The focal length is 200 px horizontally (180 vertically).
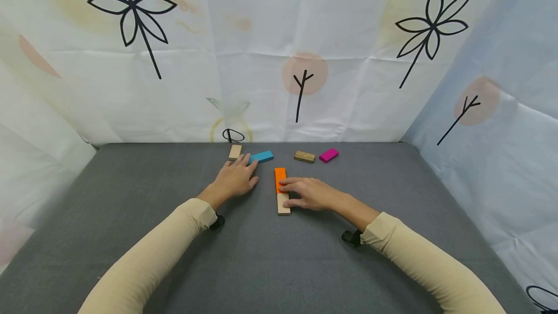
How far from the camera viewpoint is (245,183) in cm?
46.8

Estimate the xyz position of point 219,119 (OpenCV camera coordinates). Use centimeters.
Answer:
(-17.9, -12.2, 59.6)

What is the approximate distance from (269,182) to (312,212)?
140mm

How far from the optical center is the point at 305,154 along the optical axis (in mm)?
623

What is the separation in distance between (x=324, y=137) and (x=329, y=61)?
0.26 metres

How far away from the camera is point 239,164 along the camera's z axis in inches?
20.40

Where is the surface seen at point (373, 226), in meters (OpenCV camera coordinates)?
(0.162, 0.134, 0.354)

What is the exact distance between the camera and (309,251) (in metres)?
0.44

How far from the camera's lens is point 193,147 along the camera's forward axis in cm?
63.5

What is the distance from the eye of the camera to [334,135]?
662 mm

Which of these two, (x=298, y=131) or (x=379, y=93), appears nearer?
(x=379, y=93)

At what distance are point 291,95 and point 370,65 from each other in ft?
0.68

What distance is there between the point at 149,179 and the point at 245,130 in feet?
0.99

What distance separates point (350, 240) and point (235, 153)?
39.7cm

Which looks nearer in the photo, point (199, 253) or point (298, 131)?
point (199, 253)

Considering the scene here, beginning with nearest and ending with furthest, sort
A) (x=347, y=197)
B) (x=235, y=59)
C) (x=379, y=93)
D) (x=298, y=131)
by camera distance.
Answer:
(x=347, y=197)
(x=235, y=59)
(x=379, y=93)
(x=298, y=131)

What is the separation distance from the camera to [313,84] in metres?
0.52

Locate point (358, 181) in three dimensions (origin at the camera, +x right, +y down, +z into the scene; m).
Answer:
(0.221, 0.077, 0.577)

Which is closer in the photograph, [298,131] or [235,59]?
[235,59]

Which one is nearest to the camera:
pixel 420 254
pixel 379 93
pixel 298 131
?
pixel 420 254

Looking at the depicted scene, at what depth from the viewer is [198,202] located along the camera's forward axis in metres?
0.36

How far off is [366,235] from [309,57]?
1.411 ft

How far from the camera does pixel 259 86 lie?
521 mm
